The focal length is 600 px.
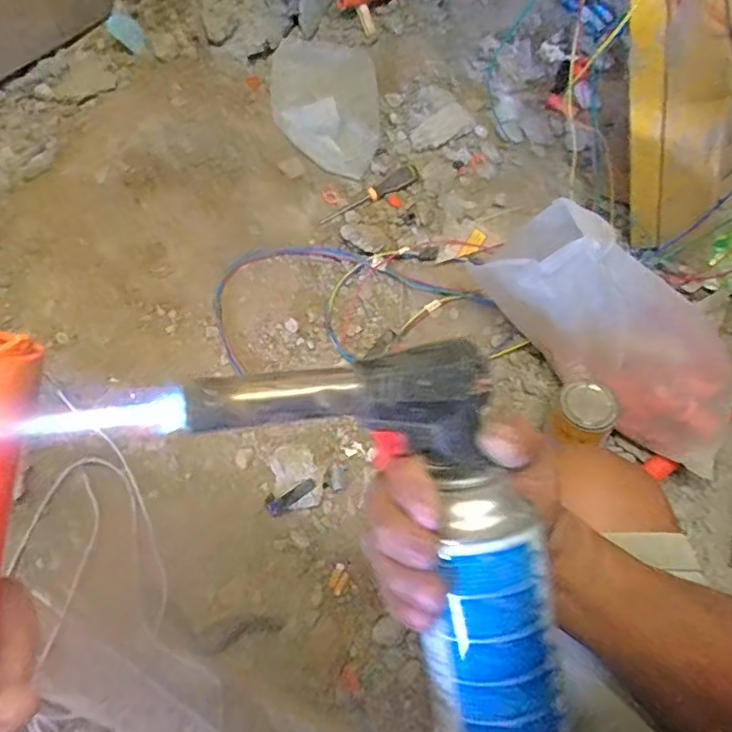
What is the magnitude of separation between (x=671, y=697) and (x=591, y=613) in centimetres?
7.1

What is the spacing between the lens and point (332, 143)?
3.611 ft

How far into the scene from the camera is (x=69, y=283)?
913mm

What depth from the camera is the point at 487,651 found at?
26.8 centimetres

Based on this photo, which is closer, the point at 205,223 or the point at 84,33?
the point at 205,223

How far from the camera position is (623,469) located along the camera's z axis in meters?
0.48

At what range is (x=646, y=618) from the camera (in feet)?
1.18

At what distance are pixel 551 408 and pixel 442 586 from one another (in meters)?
0.71

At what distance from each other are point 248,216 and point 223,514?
492mm

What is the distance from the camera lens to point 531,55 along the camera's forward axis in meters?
1.28

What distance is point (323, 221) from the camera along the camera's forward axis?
1.05 metres

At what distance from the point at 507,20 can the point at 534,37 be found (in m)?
0.09

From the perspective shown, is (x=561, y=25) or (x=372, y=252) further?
(x=561, y=25)

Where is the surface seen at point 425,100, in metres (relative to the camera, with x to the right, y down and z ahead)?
(0.121, -0.539, 1.211)

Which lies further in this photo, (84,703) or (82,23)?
(82,23)

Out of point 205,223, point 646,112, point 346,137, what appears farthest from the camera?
point 346,137

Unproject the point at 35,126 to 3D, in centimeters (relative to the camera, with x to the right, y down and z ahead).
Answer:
(-63.6, -46.1, 114.7)

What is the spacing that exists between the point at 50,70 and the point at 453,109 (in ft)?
2.74

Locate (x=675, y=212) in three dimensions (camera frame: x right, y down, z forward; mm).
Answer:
(518, -257, 997)

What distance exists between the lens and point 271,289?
0.98m

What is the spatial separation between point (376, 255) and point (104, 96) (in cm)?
62.1

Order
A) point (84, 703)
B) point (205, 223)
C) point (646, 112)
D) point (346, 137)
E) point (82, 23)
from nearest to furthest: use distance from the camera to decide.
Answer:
point (84, 703) → point (646, 112) → point (205, 223) → point (346, 137) → point (82, 23)

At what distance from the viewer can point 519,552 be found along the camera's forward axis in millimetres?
265
